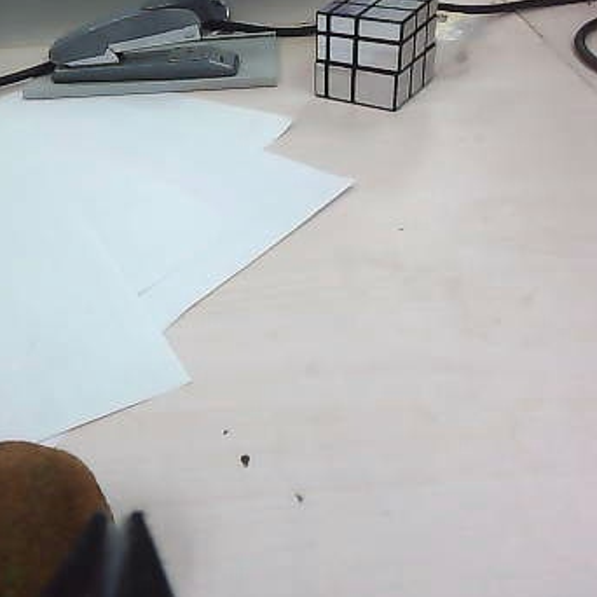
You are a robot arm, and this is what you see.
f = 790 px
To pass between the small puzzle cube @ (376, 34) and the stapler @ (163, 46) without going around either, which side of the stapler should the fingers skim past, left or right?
right
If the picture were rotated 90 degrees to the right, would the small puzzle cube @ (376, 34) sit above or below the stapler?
below
